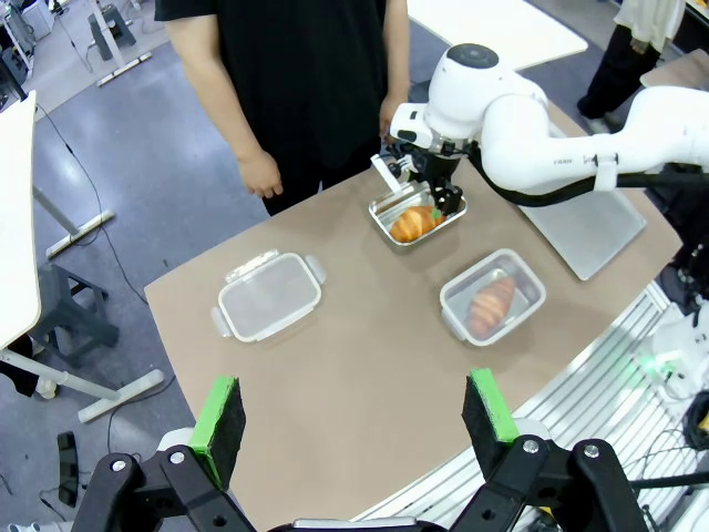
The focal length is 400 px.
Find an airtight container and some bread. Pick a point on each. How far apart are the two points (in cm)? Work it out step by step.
Airtight container: pixel (493, 297), depth ≈ 73.7 cm
Bread: pixel (412, 222), depth ≈ 78.5 cm
Offset in the image plane ≈ 21.1 cm
Depth offset = 78.5 - 73.7 = 4.8 cm
Total distance = sqrt(offset in the image plane^2 + depth offset^2) = sqrt(21.1^2 + 4.8^2) = 21.6 cm
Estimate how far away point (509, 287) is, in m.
0.754
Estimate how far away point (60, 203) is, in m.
2.011
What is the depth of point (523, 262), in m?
0.799
